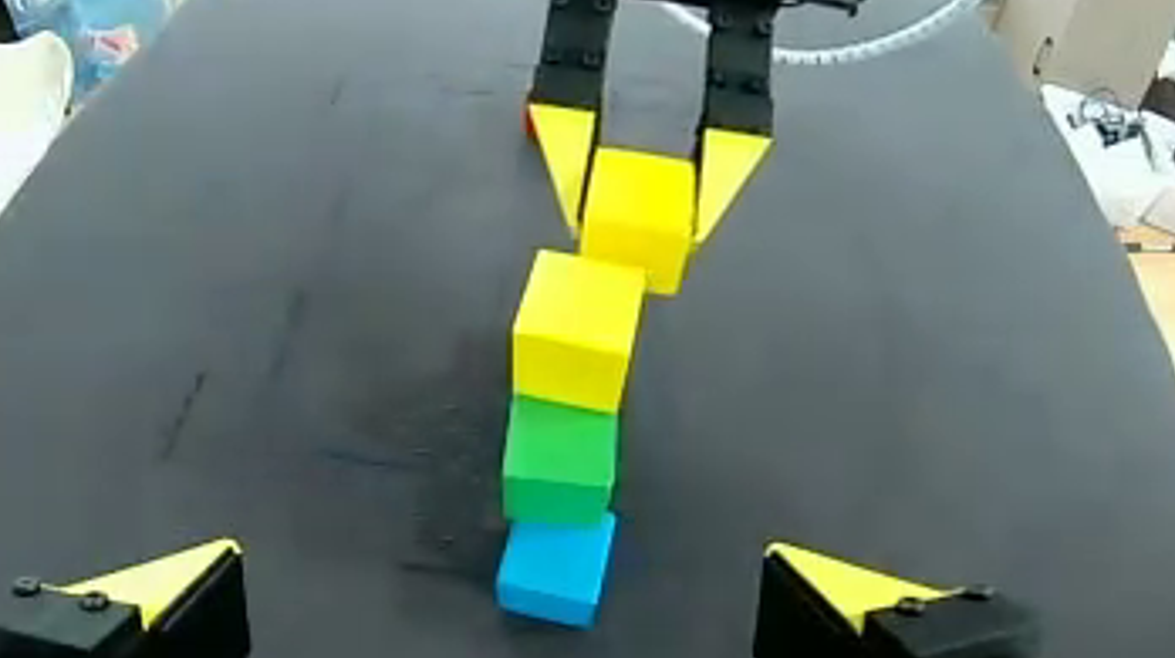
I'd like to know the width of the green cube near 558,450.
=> 30 mm
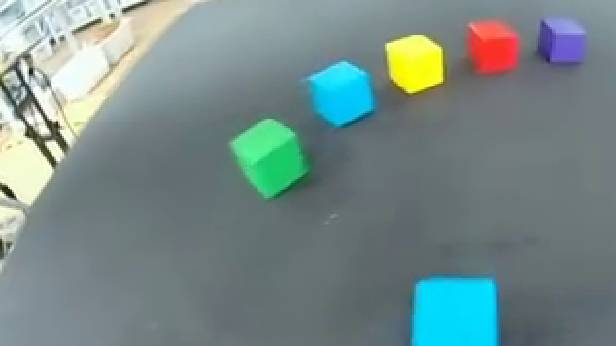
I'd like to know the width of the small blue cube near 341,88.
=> 41 mm
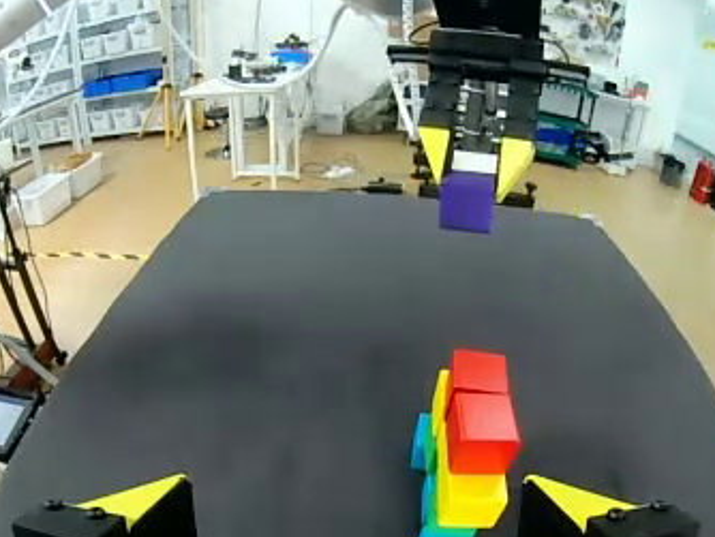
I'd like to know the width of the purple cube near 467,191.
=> 29 mm
